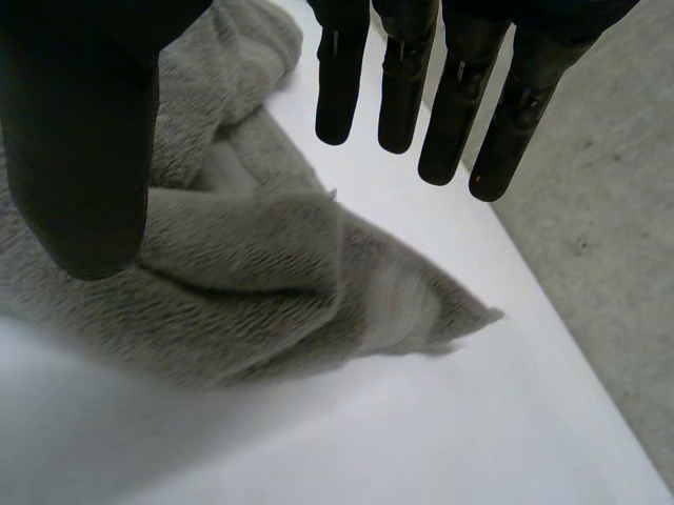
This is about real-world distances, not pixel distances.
The distance from point x=489, y=242 to point x=532, y=347 is fifteen centimetres.
Point x=532, y=347 lies at roughly forty-four centimetres from the camera.
In the real scene, point x=260, y=18 and point x=172, y=248 are separated by twenty-eight centimetres, point to point.
Measured from the camera, the closer of point x=365, y=476 and point x=536, y=246 is point x=365, y=476.
The camera sees point x=260, y=18 at a depth of thirty-five centimetres.
The camera is separated from point x=582, y=324 by fifty-six centimetres.
Measured from the camera, point x=489, y=242 is fifty-four centimetres away.
The 3D distance between point x=536, y=246 and point x=582, y=324 comes to twelve centimetres.
